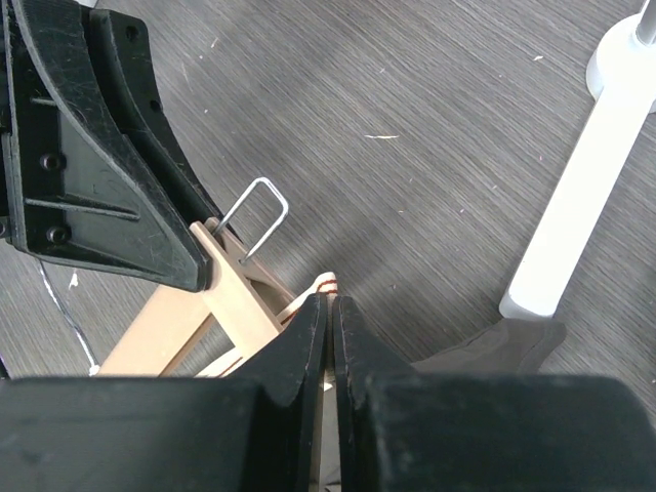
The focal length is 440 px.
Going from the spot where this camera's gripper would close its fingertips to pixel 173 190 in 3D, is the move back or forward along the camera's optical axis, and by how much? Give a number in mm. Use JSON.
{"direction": "forward", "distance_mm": 34}

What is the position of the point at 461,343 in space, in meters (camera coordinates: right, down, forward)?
(0.088, 0.064, 0.289)

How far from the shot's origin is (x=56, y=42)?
16.2 centimetres

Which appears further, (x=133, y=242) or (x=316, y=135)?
(x=316, y=135)

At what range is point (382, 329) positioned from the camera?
307 mm

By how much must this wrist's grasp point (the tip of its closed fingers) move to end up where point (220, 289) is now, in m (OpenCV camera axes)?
(-0.040, -0.004, 0.017)

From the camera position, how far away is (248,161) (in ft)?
1.202

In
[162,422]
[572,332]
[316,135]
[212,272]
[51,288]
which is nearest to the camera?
[162,422]

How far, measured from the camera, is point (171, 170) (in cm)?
18.4

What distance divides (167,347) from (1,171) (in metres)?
0.098

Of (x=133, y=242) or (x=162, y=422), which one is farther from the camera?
(x=133, y=242)

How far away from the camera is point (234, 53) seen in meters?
0.394

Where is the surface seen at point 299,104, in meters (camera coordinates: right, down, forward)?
(-0.023, -0.116, 0.364)

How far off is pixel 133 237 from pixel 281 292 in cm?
6.1

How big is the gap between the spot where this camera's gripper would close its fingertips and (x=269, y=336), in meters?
0.027

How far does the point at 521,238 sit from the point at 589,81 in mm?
115

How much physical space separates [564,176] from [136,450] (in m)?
0.297

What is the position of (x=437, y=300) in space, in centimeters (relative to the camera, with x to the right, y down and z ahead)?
(7.4, 3.7, 29.9)

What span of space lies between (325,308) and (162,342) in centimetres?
9.6

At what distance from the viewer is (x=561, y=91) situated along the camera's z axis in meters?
0.304

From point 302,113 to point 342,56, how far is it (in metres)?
0.056

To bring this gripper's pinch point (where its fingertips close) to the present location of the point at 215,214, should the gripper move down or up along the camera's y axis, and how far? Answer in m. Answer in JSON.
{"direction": "up", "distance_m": 0.033}

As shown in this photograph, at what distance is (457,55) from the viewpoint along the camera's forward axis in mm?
332

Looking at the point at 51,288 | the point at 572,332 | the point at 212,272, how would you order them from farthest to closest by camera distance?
1. the point at 51,288
2. the point at 572,332
3. the point at 212,272

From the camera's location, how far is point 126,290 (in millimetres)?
375

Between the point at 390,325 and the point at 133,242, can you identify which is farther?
the point at 390,325

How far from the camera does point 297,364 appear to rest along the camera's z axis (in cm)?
8.5
